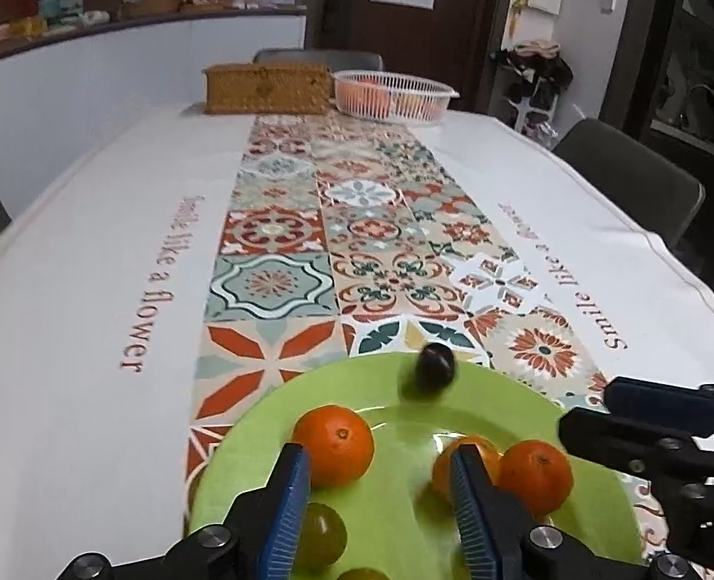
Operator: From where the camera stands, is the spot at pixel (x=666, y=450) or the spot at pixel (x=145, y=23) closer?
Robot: The spot at pixel (x=666, y=450).
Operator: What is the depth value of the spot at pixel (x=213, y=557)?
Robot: 6.6 centimeters.
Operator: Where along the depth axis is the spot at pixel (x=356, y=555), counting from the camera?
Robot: 17.0 centimeters.
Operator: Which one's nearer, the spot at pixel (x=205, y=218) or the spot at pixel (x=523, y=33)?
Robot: The spot at pixel (x=205, y=218).
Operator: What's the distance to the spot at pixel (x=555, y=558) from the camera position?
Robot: 6.1 centimeters.
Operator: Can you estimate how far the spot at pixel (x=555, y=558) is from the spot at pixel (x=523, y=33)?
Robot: 241.3 centimeters.
